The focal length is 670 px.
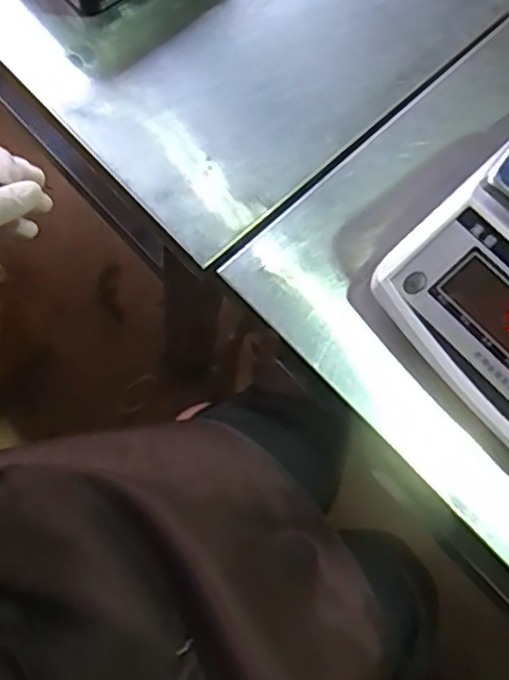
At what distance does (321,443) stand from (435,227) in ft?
0.737

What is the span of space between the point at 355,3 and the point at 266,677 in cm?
55.2

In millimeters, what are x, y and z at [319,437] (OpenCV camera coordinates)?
(54, 80, 618)

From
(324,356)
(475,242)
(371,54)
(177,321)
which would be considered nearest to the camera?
(475,242)

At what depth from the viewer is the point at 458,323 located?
1.610ft

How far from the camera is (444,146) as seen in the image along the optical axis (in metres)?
0.585

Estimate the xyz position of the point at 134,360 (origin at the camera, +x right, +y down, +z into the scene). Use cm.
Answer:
(-18.6, 2.6, 103.7)

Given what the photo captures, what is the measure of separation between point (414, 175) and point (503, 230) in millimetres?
130

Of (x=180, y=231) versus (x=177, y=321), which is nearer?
(x=180, y=231)

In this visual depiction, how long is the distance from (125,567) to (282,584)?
11.2 centimetres

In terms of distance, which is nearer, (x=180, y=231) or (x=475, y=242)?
(x=475, y=242)

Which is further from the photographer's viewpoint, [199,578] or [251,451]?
[251,451]

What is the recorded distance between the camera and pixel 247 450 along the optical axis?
1.788 feet

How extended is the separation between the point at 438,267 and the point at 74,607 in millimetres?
332

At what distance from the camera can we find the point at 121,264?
108.4 centimetres

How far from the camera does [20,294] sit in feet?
3.609

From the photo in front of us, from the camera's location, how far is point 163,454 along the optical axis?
1.725 feet

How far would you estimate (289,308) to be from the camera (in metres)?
0.529

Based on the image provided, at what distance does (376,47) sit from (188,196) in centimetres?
23.4

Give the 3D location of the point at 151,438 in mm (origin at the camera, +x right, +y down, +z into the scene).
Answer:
(-82, 73, 539)

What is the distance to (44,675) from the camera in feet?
1.477

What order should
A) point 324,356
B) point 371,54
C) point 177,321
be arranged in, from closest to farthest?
1. point 324,356
2. point 371,54
3. point 177,321

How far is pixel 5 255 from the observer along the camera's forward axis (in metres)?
1.082
